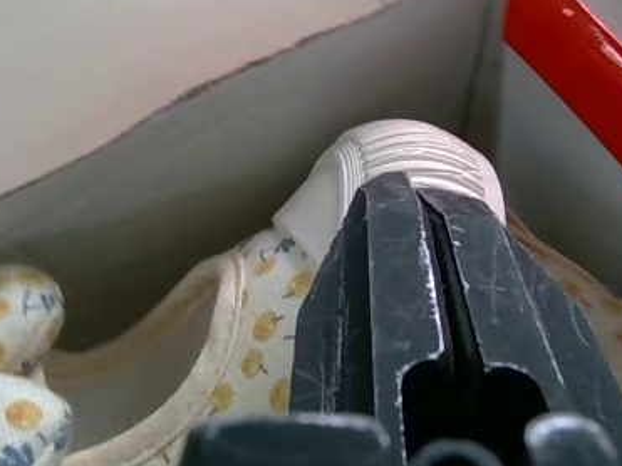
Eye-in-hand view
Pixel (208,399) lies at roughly 0.116m from the camera.
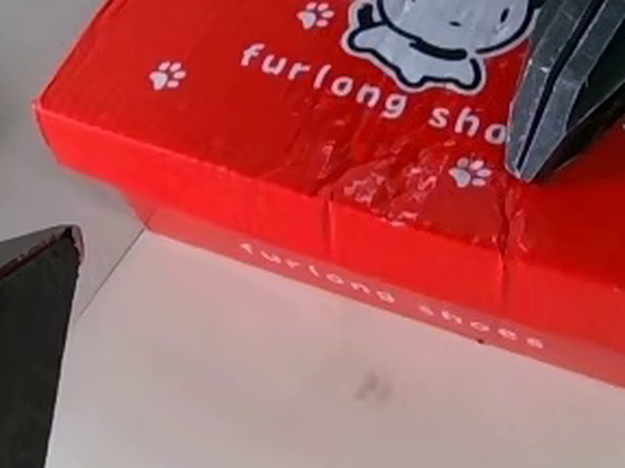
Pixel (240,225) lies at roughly 0.273m from the camera.
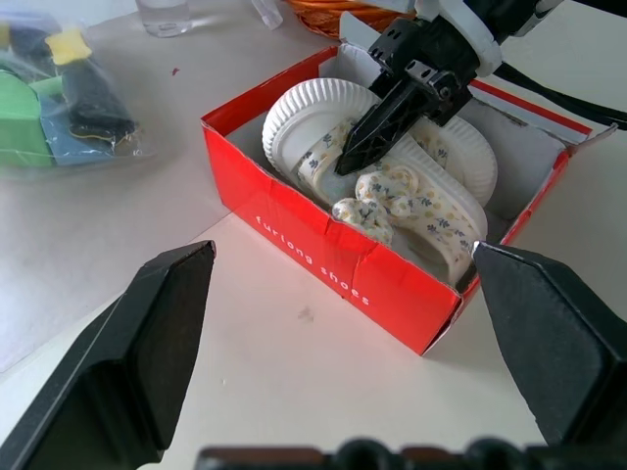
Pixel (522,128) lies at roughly 0.266m from the camera.
